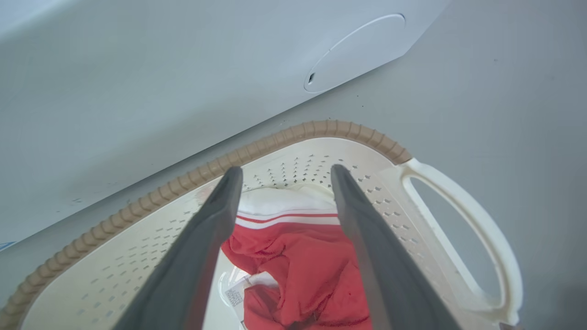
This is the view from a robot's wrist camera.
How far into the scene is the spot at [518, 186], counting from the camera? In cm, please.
29.9 cm
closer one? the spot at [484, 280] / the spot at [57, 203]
the spot at [57, 203]
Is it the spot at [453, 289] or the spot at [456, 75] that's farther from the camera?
the spot at [456, 75]
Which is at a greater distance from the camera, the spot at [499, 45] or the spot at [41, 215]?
the spot at [499, 45]
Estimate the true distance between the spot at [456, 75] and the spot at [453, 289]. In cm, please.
30.6 cm
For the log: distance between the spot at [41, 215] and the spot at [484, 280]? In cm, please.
52.4 cm
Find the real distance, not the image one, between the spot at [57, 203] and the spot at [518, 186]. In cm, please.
56.6 cm
